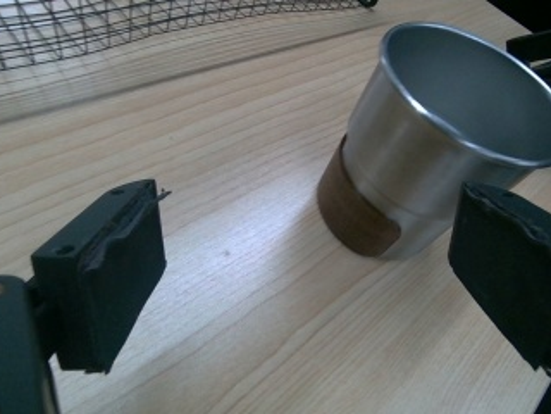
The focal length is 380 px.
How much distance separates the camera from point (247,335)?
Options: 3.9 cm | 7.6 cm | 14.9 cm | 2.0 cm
14.9 cm
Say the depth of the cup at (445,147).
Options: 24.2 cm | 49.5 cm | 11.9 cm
11.9 cm
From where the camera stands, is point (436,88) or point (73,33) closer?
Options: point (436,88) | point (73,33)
point (436,88)
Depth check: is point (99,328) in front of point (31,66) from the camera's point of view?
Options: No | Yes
Yes
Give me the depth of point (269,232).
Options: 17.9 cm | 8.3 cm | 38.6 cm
17.9 cm
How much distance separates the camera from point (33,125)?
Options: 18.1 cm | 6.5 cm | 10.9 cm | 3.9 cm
18.1 cm
